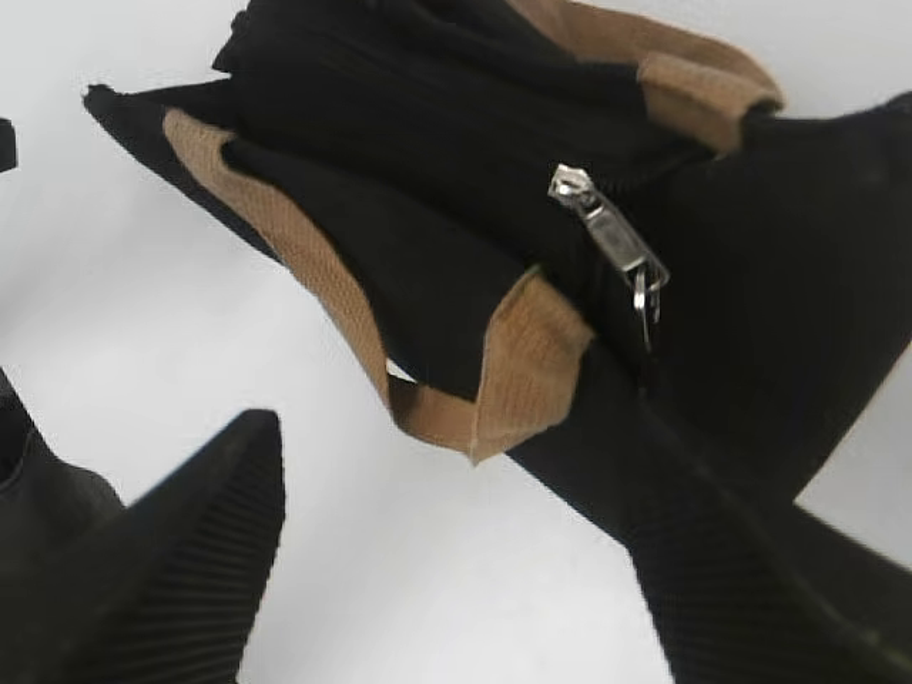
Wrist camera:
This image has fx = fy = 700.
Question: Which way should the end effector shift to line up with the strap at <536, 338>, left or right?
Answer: Right.

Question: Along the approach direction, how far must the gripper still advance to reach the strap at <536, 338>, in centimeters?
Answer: 5.3 cm.

